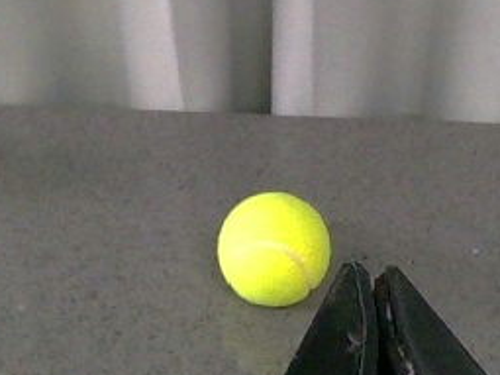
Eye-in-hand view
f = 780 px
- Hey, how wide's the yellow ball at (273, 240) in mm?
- 66 millimeters
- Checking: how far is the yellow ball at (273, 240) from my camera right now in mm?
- 446 millimeters
